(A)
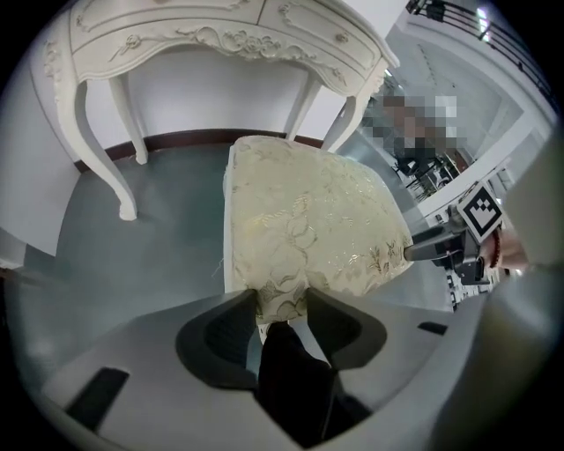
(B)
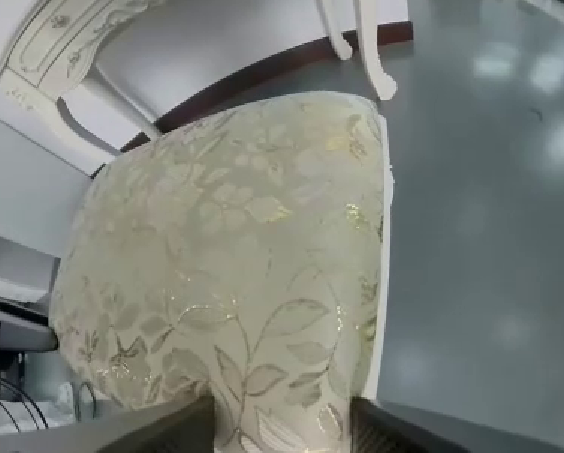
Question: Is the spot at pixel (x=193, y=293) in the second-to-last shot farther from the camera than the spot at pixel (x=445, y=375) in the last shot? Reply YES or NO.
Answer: YES

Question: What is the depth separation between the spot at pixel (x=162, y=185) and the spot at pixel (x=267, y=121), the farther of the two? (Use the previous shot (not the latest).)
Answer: About 8.1 inches

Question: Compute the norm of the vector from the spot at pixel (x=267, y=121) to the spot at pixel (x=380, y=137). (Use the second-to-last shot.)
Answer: About 201.2 inches

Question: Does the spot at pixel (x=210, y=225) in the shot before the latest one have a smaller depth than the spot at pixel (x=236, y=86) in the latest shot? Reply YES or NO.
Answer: YES

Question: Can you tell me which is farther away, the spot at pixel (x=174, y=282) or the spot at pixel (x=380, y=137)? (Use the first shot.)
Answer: The spot at pixel (x=380, y=137)

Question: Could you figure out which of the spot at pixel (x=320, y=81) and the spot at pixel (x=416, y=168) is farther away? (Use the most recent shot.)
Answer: The spot at pixel (x=320, y=81)

